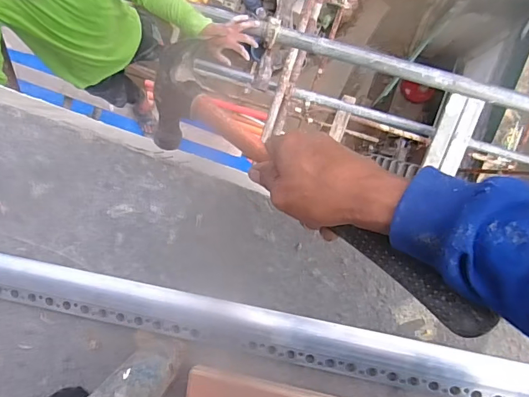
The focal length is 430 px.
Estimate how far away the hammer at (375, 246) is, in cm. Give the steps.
Edge pixels: (162, 52), (474, 338)
True size across the line of sight ≈ 32.7 cm
Size in the image = √((474 - 162)² + (338 - 52)²) = 423 px
Depth = focal length × true size / size in the image = 430 × 32.7 / 423 = 33.2 cm
